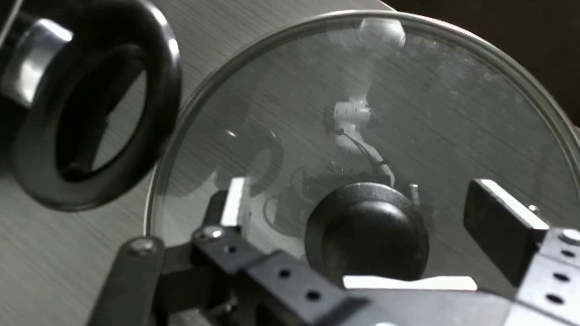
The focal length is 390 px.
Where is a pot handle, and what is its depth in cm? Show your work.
Pixel: (122, 43)
Edges: (51, 207), (157, 9)
Apparent span = √((157 − 51)² + (207 − 9)²) = 225 px
True span ≈ 7.8 cm
Distance from the camera = focal length × true span / apparent span = 390 × 7.8 / 225 = 13.5 cm
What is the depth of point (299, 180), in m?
0.231
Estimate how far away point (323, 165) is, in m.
0.231
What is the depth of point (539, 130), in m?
0.218
